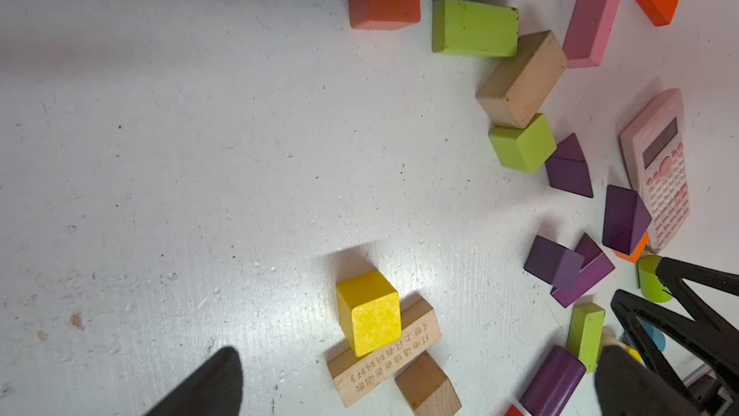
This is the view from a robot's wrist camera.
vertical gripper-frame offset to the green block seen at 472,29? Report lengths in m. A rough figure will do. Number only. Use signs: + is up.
0.05

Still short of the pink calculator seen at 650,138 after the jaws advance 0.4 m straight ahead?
no

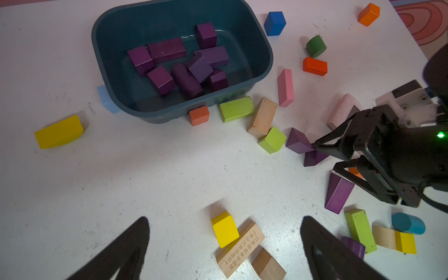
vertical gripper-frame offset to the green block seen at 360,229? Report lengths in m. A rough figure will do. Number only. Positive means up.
-0.16

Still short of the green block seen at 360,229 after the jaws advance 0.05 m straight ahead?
yes

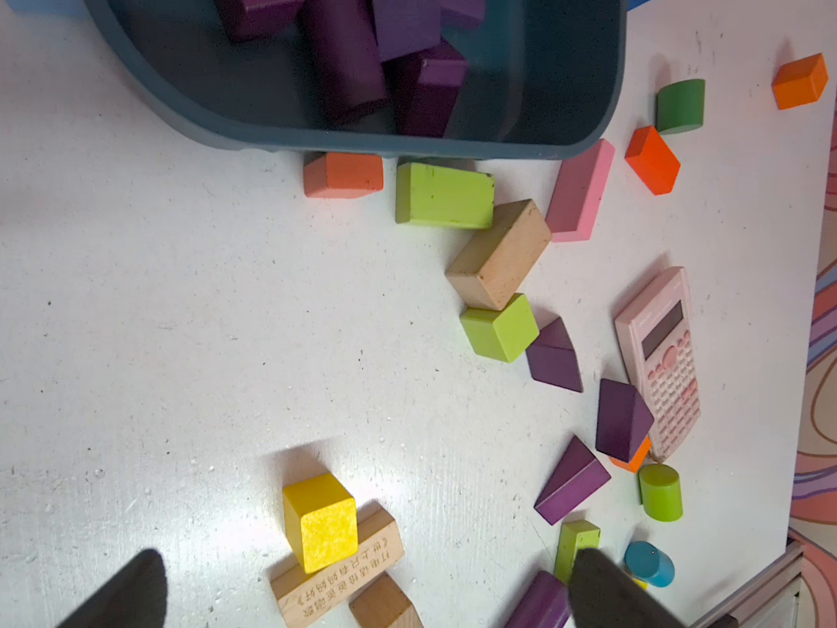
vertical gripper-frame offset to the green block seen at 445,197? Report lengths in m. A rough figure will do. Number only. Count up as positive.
0.04

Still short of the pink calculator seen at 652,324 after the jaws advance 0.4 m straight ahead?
no

